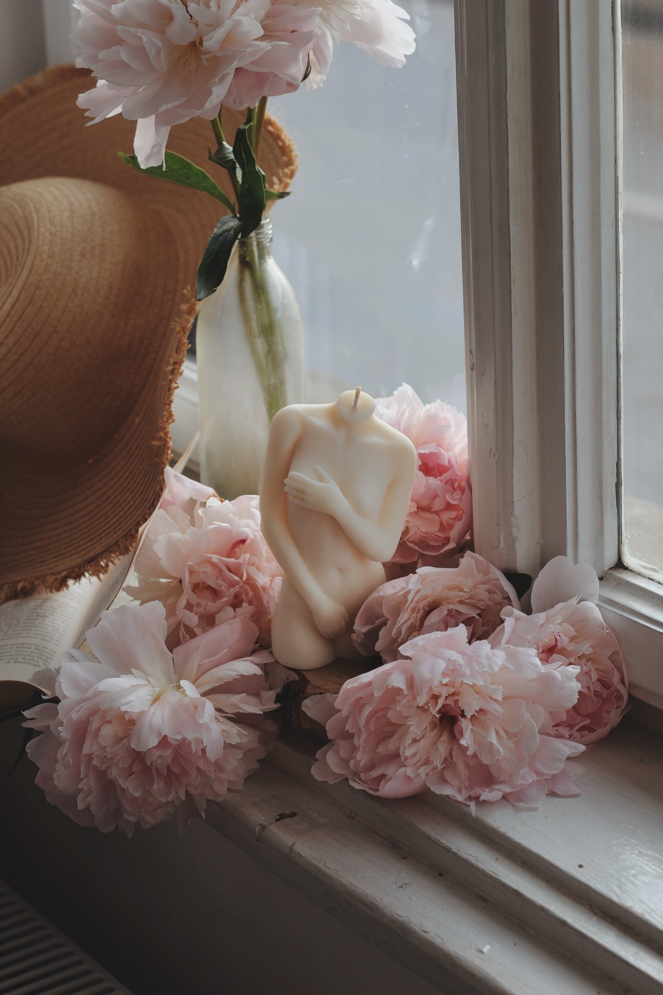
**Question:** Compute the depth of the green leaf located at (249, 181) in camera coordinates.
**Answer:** Roughly 72.0 cm.

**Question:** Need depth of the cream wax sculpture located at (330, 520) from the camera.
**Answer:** Roughly 67.3 cm.

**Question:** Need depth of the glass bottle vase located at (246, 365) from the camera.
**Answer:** Roughly 77.5 cm.

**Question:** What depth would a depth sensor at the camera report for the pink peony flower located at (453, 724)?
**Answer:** Roughly 62.7 cm.

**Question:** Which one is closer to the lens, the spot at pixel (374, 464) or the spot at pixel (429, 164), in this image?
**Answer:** The spot at pixel (374, 464).

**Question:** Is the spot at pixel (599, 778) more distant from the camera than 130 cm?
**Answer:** No.

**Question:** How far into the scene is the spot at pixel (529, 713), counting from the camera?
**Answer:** Roughly 62.2 cm.

